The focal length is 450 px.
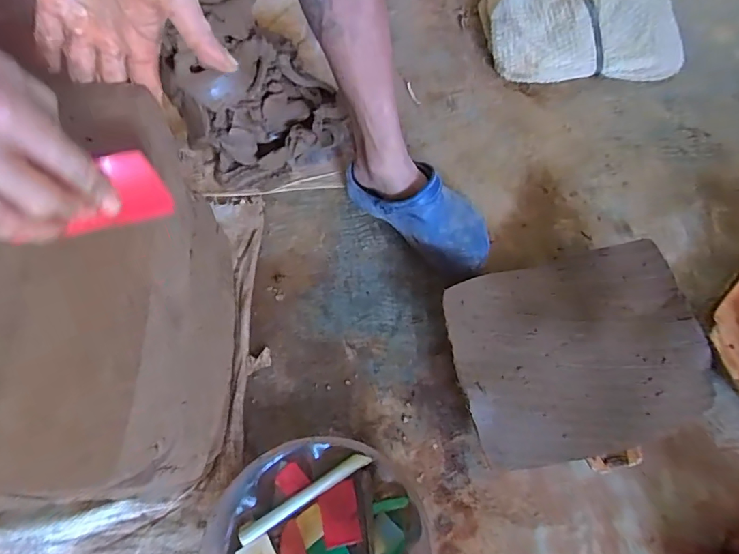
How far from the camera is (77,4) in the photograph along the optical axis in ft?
1.107

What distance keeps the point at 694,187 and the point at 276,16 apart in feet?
2.646

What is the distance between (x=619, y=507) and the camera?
0.572 metres

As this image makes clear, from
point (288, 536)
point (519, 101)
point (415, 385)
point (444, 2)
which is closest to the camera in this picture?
point (288, 536)

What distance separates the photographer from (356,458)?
57.2 cm

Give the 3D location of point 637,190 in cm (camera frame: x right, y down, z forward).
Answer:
(42.7, -13.8, 71.7)

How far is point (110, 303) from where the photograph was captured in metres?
0.314

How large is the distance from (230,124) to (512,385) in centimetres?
56.1

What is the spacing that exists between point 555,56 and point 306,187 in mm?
486

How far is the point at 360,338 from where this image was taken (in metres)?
0.663

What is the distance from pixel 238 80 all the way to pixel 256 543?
2.007 feet

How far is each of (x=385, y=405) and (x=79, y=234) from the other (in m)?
0.434

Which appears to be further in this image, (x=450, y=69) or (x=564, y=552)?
(x=450, y=69)

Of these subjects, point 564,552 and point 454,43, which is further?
point 454,43

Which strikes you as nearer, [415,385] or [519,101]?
[415,385]

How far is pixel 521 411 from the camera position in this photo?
0.555 m

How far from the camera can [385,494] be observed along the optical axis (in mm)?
560

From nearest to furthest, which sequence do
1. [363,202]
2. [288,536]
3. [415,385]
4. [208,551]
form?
[208,551] < [288,536] < [415,385] < [363,202]

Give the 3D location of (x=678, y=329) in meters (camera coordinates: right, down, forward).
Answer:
(0.390, 0.067, 0.568)

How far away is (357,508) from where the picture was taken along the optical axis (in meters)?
0.551

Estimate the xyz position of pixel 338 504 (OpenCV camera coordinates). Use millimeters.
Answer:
(-38, 279, 553)

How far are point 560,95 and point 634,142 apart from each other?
5.91 inches

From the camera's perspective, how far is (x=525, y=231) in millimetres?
697
